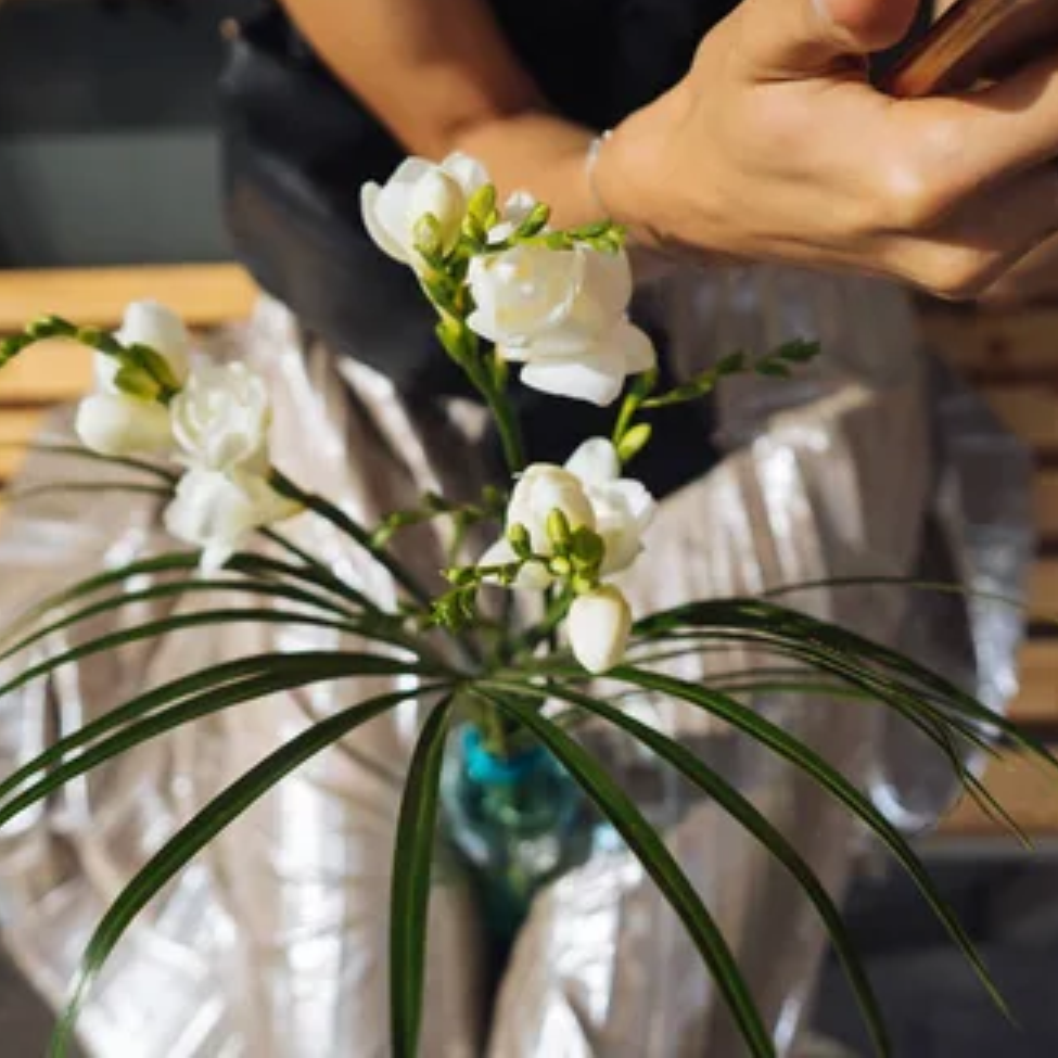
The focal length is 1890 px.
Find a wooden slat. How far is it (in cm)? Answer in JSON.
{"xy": [1027, 799], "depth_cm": 106.3}
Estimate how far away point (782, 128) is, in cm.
64.5
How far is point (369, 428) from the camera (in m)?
1.004
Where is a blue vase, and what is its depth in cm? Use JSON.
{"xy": [509, 821], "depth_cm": 88.7}
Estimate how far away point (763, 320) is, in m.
0.980
